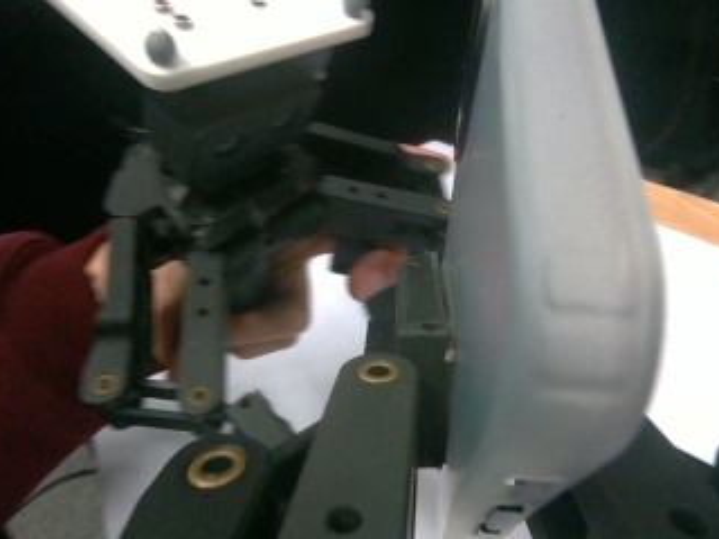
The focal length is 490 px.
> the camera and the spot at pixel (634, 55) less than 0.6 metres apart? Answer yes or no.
no
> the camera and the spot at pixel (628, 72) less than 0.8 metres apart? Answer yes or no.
no
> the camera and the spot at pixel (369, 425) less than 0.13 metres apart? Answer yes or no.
yes
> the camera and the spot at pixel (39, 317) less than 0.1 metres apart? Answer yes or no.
no
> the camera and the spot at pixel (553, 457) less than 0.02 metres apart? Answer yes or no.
no
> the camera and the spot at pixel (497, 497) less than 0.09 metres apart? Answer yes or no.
yes
